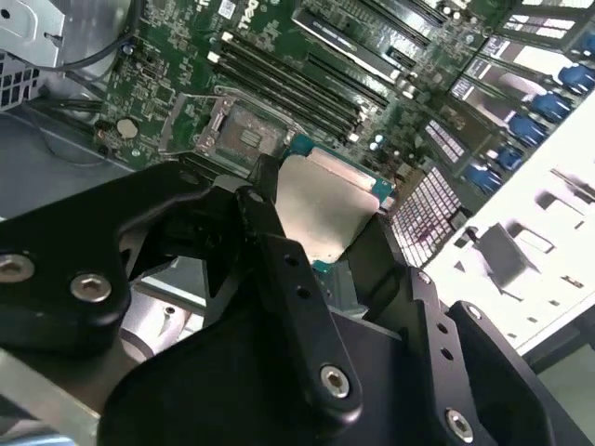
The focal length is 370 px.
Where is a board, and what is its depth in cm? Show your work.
Location: (238, 65)
Edges: (108, 90), (448, 90)
Span in the image = 448 - 108 = 340 px
True span ≈ 32.9 cm
Distance from the camera = focal length * true span / span in the image = 370 * 32.9 / 340 = 35.8 cm
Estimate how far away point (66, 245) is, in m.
0.07
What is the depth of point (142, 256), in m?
0.10
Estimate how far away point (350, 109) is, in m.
0.36
